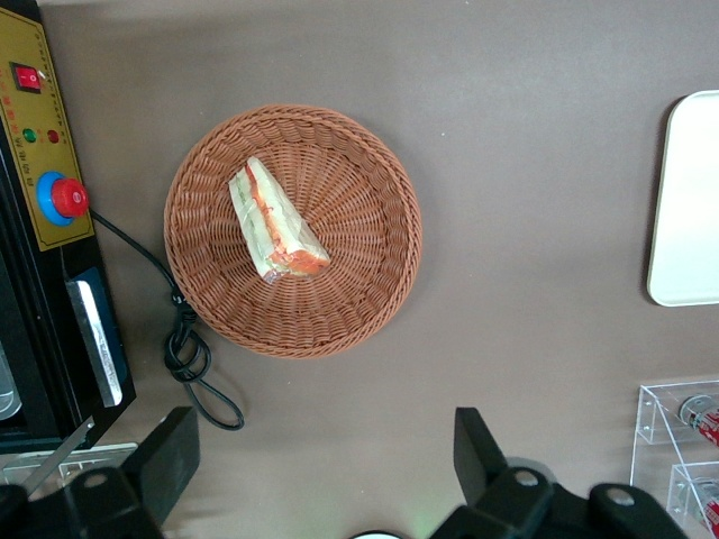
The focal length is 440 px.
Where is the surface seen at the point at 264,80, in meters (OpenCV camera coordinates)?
(-0.113, -0.224, 0.499)

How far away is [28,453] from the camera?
487 mm

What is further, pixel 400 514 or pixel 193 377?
pixel 400 514

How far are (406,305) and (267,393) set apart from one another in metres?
0.230

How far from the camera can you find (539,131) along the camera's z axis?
518 mm

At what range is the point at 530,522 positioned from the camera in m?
0.089

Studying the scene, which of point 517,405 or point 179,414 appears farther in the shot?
point 517,405

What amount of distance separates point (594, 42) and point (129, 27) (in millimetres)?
524

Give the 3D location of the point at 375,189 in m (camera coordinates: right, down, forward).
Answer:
(0.016, -0.103, 0.522)

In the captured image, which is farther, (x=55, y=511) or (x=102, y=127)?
(x=102, y=127)

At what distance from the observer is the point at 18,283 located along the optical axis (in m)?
0.412

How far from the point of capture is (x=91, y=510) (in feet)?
0.307

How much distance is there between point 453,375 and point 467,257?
0.554ft

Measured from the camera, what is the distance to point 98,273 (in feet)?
1.717

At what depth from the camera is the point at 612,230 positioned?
55.3 cm

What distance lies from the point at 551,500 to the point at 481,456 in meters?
0.021

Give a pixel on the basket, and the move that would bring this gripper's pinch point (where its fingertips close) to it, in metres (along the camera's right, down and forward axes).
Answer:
(364, 241), offset (0.015, -0.093, 0.375)

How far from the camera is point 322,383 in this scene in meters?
0.606
